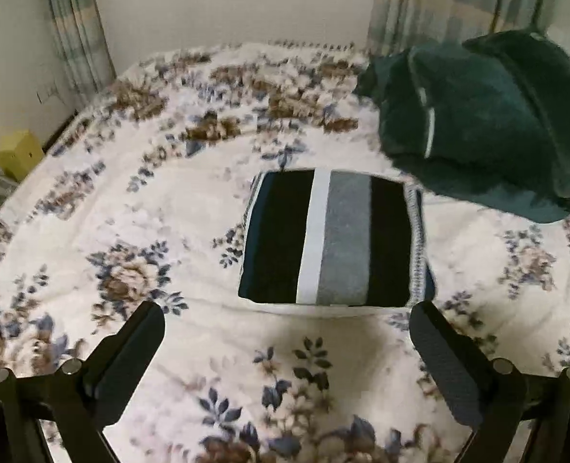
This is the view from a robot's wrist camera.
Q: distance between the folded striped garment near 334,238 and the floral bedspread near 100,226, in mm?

469 mm

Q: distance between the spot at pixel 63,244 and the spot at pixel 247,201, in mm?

415 mm

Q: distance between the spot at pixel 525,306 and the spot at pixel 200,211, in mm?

689 mm

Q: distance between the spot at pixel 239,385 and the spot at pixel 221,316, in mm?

114 mm

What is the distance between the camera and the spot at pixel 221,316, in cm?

44.5 cm

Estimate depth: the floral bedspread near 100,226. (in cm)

53.1 cm

